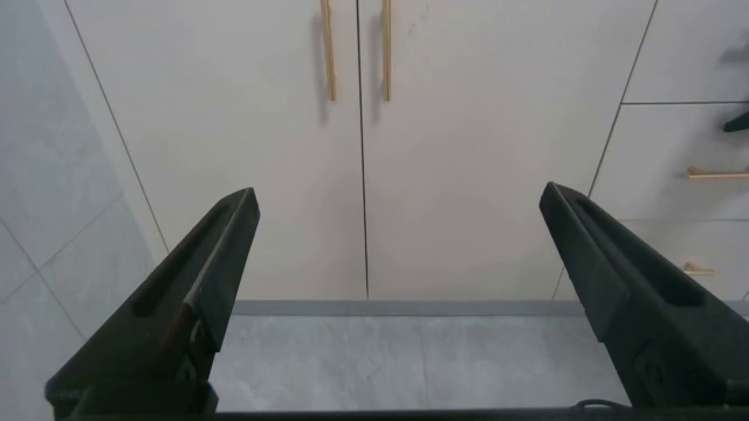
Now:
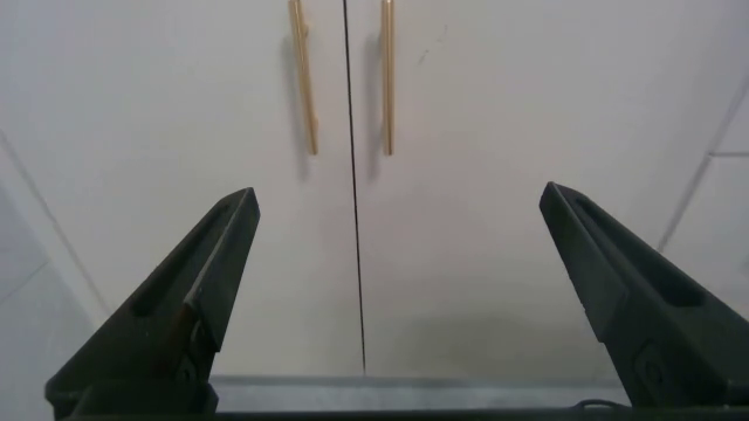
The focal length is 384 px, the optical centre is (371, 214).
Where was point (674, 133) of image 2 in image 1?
[594, 87]
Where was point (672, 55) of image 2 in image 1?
[584, 28]
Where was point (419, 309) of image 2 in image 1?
[411, 235]
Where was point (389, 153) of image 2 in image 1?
[387, 100]
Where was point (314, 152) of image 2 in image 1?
[332, 99]
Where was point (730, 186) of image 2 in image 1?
[641, 130]
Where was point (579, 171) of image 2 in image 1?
[527, 116]
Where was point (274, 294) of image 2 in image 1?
[297, 221]
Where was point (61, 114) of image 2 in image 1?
[152, 71]
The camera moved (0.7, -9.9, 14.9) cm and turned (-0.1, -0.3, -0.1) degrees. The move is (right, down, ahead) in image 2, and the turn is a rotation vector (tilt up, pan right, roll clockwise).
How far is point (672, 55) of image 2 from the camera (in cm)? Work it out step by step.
Same point in image 1: (584, 28)
Lens distortion: small
Without the rotation = (584, 28) rotated by (0.1, 0.3, 0.1) degrees = (587, 27)
Shift in x = 587 − 672 = -85 px
Pixels from centre = 587 − 371 = 216 px
Depth = (focal length × move right − pixels from centre × move ahead) / shift = (384 × 0.7 − 216 × 14.9) / (-85) = (268.8 − 3218.4) / (-85) = -2949.6 / (-85) = 34.7 cm
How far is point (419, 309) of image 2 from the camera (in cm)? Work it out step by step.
Same point in image 1: (411, 235)
Lens distortion: small
Without the rotation = (411, 235) rotated by (0.1, 0.3, 0.1) degrees = (413, 234)
Shift in y = 234 − 309 = -75 px
Pixels from centre = 234 − 214 = 20 px
Depth = (focal length × move down − pixels from centre × move ahead) / shift = (384 × (-9.9) − 20 × 14.9) / (-75) = (-3801.6 − 298) / (-75) = -4099.6 / (-75) = 54.7 cm
